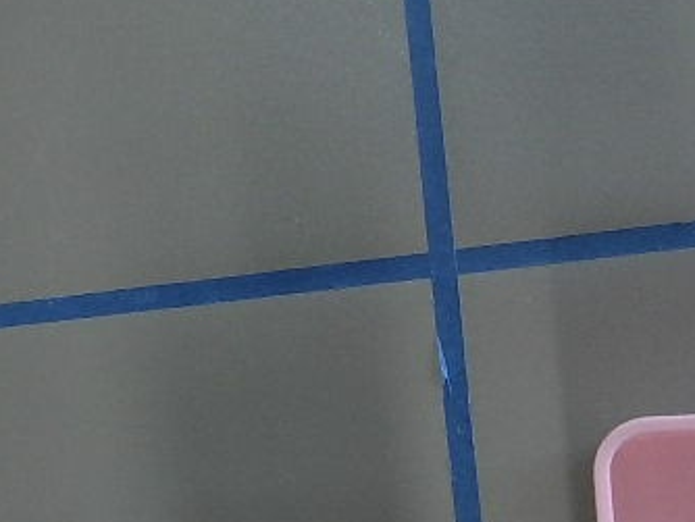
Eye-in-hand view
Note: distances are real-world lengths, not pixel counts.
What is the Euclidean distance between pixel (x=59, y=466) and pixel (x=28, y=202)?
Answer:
11.1 centimeters.
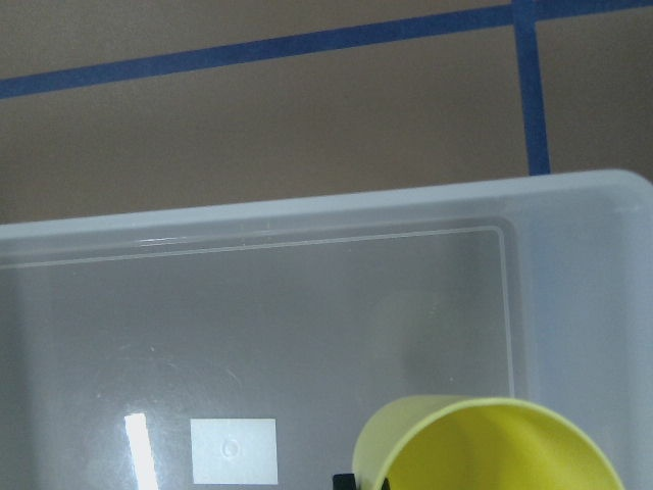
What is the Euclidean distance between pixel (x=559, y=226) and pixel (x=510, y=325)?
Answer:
6.6 centimeters.
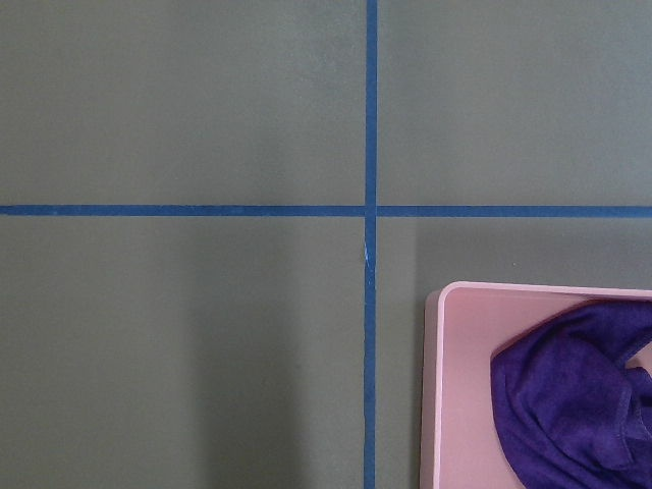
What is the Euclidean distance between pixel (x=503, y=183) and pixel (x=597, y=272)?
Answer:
11.3 centimeters.
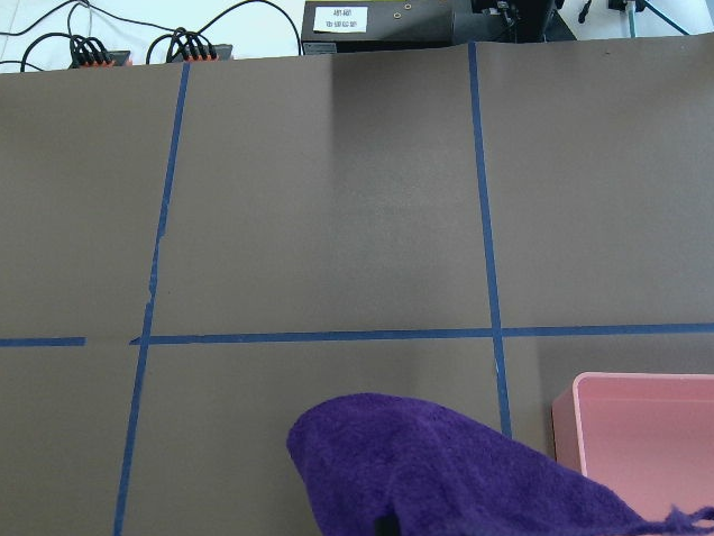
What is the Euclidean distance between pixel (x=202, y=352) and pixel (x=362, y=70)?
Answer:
43.3 centimeters.
